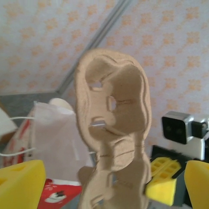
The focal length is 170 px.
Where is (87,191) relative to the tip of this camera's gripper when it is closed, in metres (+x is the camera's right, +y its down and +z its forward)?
(-0.022, 0.046, 0.066)

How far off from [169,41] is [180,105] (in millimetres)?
278

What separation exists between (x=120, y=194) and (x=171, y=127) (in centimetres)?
12.2

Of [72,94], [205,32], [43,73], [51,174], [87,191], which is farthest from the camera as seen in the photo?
[72,94]

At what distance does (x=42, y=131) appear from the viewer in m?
0.53

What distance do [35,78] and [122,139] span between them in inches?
29.62

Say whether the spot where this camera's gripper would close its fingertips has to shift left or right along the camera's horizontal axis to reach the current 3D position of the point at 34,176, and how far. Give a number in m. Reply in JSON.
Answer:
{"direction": "left", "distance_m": 0.040}

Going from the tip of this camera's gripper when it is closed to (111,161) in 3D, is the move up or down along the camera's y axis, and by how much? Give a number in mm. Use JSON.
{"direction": "down", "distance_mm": 20}

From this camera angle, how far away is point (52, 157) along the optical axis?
0.54 metres

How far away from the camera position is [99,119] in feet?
0.67

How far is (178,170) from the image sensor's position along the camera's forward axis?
21.9 cm

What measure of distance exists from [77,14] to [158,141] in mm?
647

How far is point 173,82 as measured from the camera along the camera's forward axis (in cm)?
72.1

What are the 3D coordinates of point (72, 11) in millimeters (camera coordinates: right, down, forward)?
(-121, -356, 655)

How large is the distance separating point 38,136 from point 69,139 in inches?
4.55

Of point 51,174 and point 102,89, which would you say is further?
point 51,174

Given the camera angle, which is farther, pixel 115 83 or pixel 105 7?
pixel 105 7

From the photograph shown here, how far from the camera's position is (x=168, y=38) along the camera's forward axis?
0.71 m

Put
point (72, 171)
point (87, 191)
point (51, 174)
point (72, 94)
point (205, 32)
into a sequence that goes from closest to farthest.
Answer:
point (87, 191)
point (72, 171)
point (51, 174)
point (205, 32)
point (72, 94)

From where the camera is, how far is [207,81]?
0.66m

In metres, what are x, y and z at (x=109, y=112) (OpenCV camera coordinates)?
(0.007, 0.010, 0.221)

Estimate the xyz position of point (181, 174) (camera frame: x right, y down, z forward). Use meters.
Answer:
(0.099, 0.090, 0.214)

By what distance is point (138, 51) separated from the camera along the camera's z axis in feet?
2.56

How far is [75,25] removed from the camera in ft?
2.37

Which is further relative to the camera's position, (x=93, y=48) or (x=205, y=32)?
(x=93, y=48)

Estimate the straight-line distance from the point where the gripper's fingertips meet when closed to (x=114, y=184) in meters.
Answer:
0.15

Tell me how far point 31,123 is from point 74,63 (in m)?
0.58
